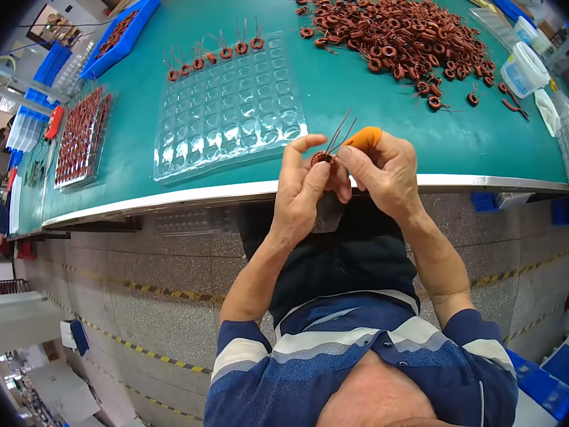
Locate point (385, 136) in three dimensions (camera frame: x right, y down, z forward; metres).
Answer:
(0.098, -0.076, 0.188)

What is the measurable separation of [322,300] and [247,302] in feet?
0.494

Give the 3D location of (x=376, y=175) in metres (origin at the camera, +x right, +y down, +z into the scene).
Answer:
(0.088, -0.037, 0.195)

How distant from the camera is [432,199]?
945mm

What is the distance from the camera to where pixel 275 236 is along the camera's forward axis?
0.869 ft

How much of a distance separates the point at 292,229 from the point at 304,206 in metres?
0.032

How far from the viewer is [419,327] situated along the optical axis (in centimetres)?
22.4

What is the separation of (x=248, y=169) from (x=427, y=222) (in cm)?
27.5

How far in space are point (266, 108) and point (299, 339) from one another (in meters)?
0.369

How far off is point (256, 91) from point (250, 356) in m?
0.416

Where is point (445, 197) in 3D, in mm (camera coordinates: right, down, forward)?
(853, -94, 931)

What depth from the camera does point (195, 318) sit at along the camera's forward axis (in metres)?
1.076

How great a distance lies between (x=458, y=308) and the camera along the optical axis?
23.6 centimetres

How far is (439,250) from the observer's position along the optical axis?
0.242 meters

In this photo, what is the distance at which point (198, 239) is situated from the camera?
1.113 m

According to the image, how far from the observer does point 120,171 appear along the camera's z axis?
0.394m

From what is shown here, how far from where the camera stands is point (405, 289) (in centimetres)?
42.7

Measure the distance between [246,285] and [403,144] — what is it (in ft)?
0.904
